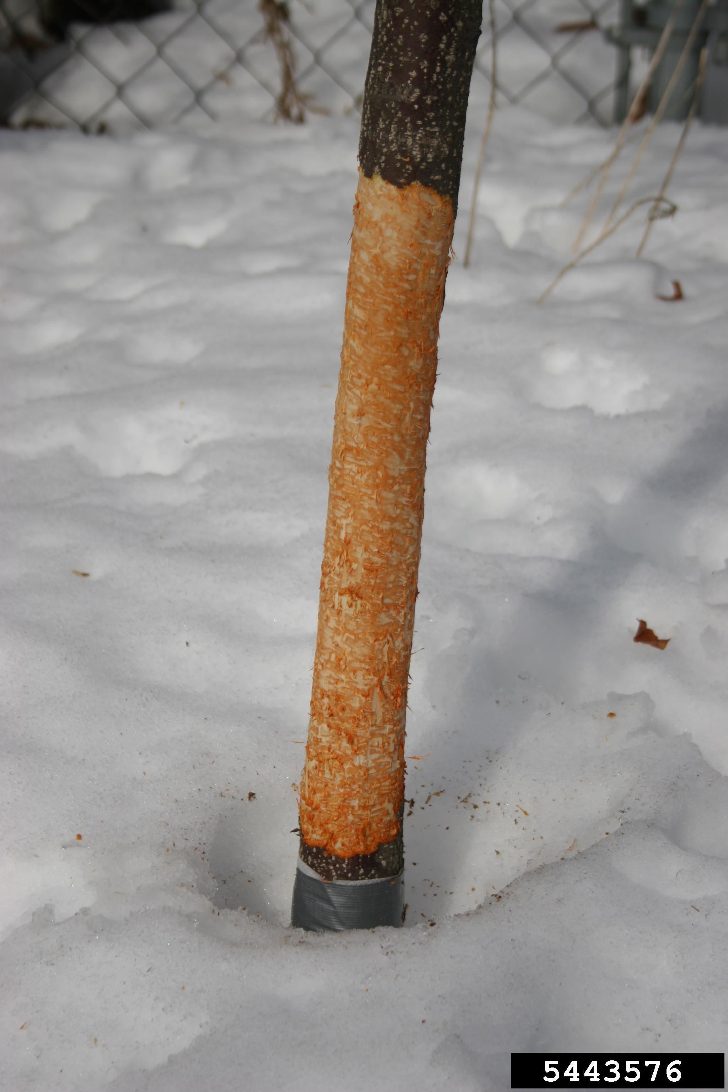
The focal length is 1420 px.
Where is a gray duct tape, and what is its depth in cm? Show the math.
Pixel: (344, 902)
Edge pixels: (294, 900), (402, 903)
Size in the image = sqrt((402 - 294)^2 + (903 - 900)^2) = 108 px
Physical size: about 5.5 cm
Distance = focal length * physical size / size in the image = 1420 * 5.5 / 108 = 72.3 cm
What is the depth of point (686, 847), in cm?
73.8
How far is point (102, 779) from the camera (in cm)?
78.0
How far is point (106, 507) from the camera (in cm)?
100.0
